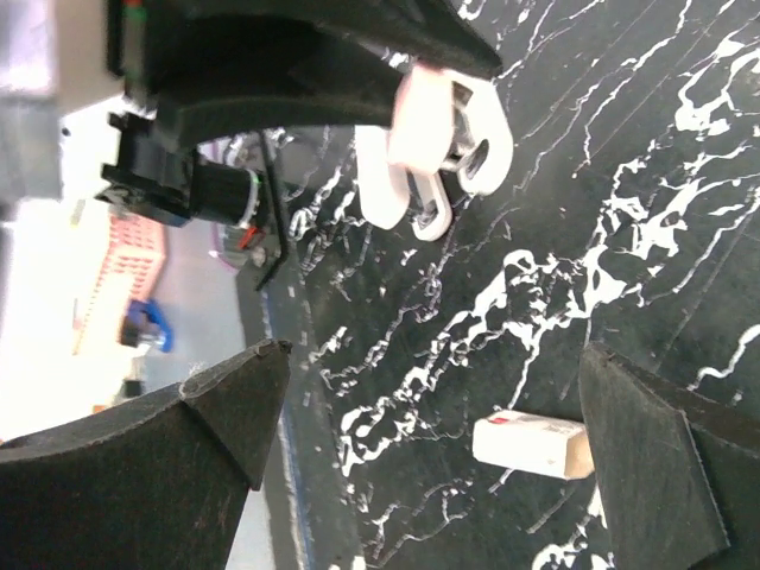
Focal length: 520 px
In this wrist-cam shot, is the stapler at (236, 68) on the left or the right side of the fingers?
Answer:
Left.
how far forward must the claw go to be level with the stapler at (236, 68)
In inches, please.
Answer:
Approx. 3.9 in.
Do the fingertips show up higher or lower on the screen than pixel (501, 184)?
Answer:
Lower.
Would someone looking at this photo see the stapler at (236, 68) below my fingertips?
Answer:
No.
